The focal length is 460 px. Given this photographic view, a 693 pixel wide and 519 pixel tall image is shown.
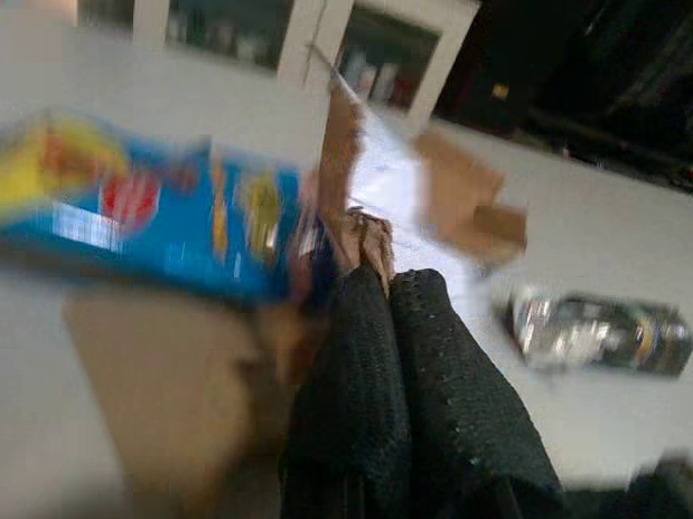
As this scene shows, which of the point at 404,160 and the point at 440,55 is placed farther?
the point at 440,55

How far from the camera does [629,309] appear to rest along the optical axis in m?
0.271

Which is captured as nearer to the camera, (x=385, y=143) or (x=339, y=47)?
(x=385, y=143)

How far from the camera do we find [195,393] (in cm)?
15.3

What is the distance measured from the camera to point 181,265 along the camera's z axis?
0.546 feet

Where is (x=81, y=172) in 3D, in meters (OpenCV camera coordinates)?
(-0.103, -0.034, 0.178)

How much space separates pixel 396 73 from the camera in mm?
1113

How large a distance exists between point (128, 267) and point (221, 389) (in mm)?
55

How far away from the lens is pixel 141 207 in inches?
6.94

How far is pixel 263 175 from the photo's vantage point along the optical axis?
216mm

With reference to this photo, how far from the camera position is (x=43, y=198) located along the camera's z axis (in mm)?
162

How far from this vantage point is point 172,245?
0.556 ft

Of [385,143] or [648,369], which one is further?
[648,369]

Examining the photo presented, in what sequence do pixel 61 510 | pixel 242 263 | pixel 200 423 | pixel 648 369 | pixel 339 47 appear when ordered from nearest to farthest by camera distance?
pixel 61 510
pixel 200 423
pixel 242 263
pixel 648 369
pixel 339 47

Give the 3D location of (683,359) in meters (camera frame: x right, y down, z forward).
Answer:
(0.203, 0.060, 0.271)

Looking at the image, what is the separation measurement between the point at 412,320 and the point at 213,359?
112 mm

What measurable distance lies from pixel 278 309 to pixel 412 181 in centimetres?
7.6

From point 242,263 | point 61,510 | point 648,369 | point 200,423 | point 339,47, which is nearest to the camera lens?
point 61,510

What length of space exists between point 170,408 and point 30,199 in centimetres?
8.8

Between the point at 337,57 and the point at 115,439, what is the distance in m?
1.081

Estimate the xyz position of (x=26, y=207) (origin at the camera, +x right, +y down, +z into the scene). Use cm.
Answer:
(-10.9, -1.8, 15.7)

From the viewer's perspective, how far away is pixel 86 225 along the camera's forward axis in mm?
161

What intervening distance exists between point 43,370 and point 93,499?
47 millimetres
